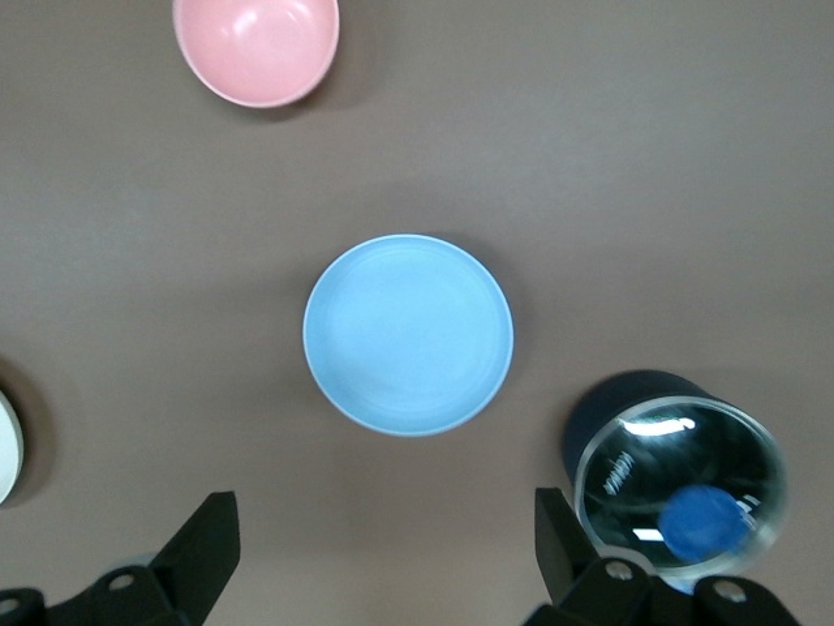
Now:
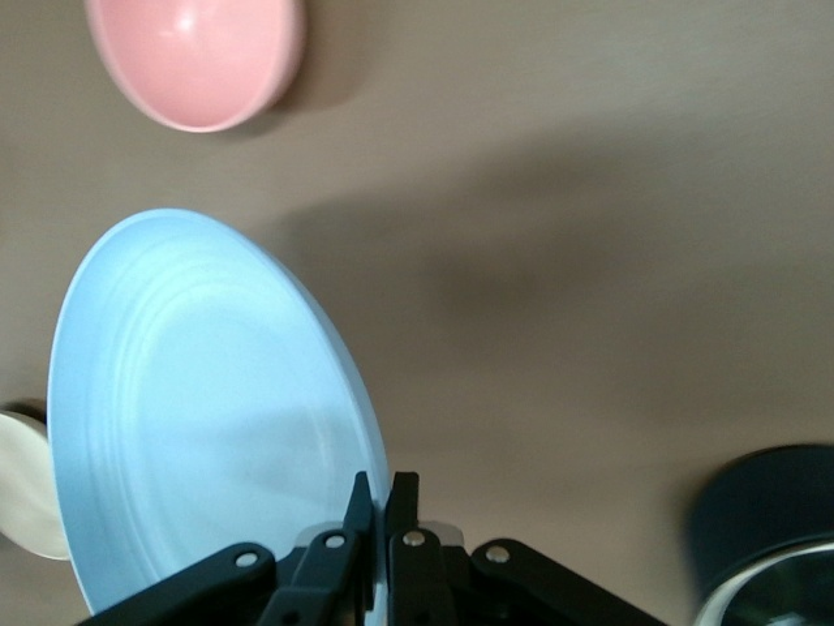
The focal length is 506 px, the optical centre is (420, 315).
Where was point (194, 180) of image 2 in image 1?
[211, 146]
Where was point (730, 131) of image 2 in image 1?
[601, 163]
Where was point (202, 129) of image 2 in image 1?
[246, 103]
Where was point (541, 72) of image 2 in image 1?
[493, 110]
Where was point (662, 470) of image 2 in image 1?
[550, 394]
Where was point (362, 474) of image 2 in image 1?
on the gripper
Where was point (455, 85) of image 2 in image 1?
[436, 108]
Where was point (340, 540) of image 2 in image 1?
on the gripper
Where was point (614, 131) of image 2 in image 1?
[535, 154]
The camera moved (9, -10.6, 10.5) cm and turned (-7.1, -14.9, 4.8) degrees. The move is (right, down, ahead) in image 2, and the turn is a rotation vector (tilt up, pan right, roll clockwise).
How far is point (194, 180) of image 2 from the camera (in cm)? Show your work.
Same point in image 1: (211, 146)
Lens distortion: small
With the camera's turn undone = (211, 146) rotated by (7.1, 14.9, -4.8) degrees = (332, 101)
Disparity in x = 332 − 194 = 138 px
Pixels from centre = 332 − 420 = -88 px
Depth = (focal length × move right − pixels from centre × move ahead) ÷ disparity = (506 × 9 − (-88) × 10.5) ÷ 138 = (4554 − (-924)) ÷ 138 = 5478 ÷ 138 = 39.7 cm
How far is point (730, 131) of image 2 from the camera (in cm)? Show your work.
Same point in image 1: (601, 163)
Lens distortion: small
With the camera's turn undone = (601, 163) rotated by (7.1, 14.9, -4.8) degrees = (764, 39)
Disparity in y = 39 − 131 = -92 px
Pixels from centre = 39 − 315 = -276 px
Depth = (focal length × move down − pixels from centre × move ahead) ÷ disparity = (506 × (-10.6) − (-276) × 10.5) ÷ (-92) = (-5363.6 − (-2898)) ÷ (-92) = -2465.6 ÷ (-92) = 26.8 cm
